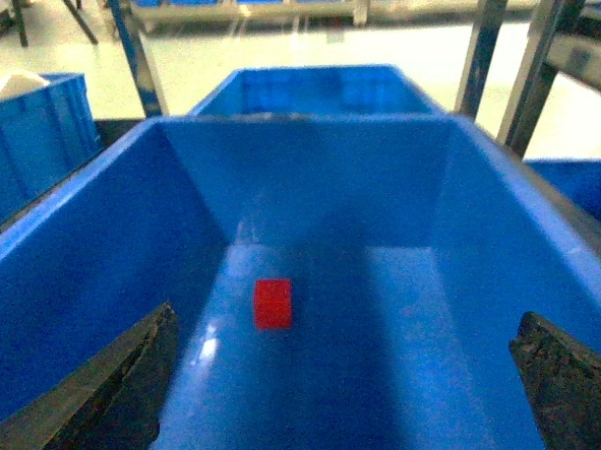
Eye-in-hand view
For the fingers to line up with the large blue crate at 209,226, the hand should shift fourteen centimetres to the left.
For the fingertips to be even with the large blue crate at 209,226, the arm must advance thirty-seven centimetres.
